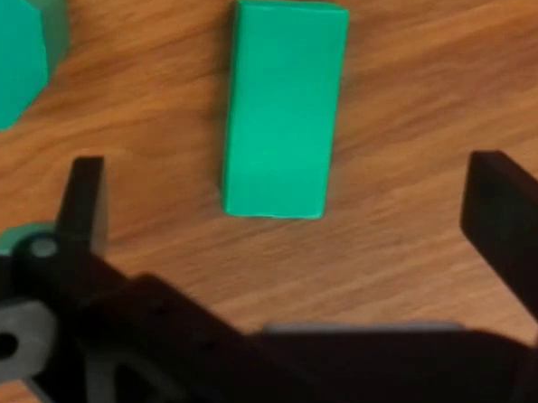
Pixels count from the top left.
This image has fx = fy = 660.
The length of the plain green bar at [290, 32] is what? About 2.5 in.
